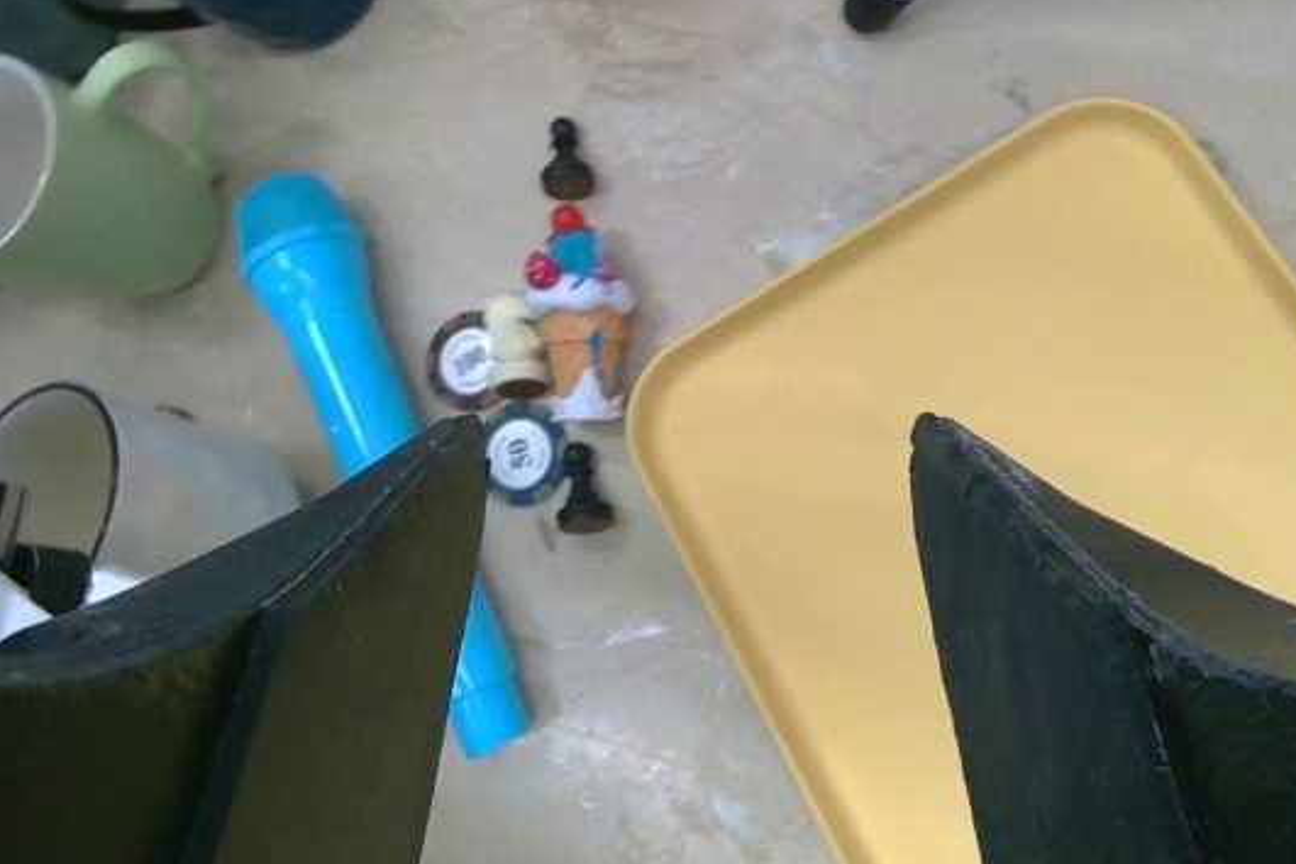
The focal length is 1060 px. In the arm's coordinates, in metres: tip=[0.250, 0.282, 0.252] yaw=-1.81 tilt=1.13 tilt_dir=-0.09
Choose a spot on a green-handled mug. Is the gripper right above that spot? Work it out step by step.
Green-handled mug: at (37, 198)
Where the gripper would land: (899, 580)
Offset right in the picture ≈ -0.278 m
Offset up in the picture ≈ 0.128 m
Picture right, in the arm's axes = (cos(yaw), sin(yaw)) = (cos(-1.81), sin(-1.81)) = (-0.237, -0.972)
Picture up, in the arm's axes = (-sin(yaw), cos(yaw)) = (0.972, -0.237)
Move = offset right × picture right + offset up × picture up = -0.278 × (-0.237, -0.972) + 0.128 × (0.972, -0.237) = (0.190, 0.240) m
Goal = tip + move = (0.250, 0.282) + (0.190, 0.240) = (0.440, 0.522) m
Length of the move = √(0.190² + 0.240²) = 0.306 m
Lined up (within 0.02 m)? 0.306 ≥ 0.02, so no
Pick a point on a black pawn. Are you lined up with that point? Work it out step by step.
Black pawn: at (584, 516)
Where the gripper would land: (899, 580)
Offset right in the picture ≈ -0.109 m
Offset up in the picture ≈ 0.023 m
Picture right, in the arm's axes = (cos(yaw), sin(yaw)) = (cos(-1.81), sin(-1.81)) = (-0.237, -0.972)
Picture up, in the arm's axes = (-sin(yaw), cos(yaw)) = (0.972, -0.237)
Move = offset right × picture right + offset up × picture up = -0.109 × (-0.237, -0.972) + 0.023 × (0.972, -0.237) = (0.048, 0.100) m
Goal = tip + move = (0.250, 0.282) + (0.048, 0.100) = (0.298, 0.382) m
Length of the move = √(0.048² + 0.100²) = 0.111 m
Lined up (within 0.02 m)? 0.111 ≥ 0.02, so no
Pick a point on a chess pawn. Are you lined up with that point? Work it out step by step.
Chess pawn: at (511, 323)
Where the gripper would land: (899, 580)
Offset right in the picture ≈ -0.141 m
Offset up in the picture ≈ 0.098 m
Picture right, in the arm's axes = (cos(yaw), sin(yaw)) = (cos(-1.81), sin(-1.81)) = (-0.237, -0.972)
Picture up, in the arm's axes = (-sin(yaw), cos(yaw)) = (0.972, -0.237)
Move = offset right × picture right + offset up × picture up = -0.141 × (-0.237, -0.972) + 0.098 × (0.972, -0.237) = (0.129, 0.114) m
Goal = tip + move = (0.250, 0.282) + (0.129, 0.114) = (0.379, 0.396) m
Length of the move = √(0.129² + 0.114²) = 0.172 m
Lined up (within 0.02 m)? 0.172 ≥ 0.02, so no
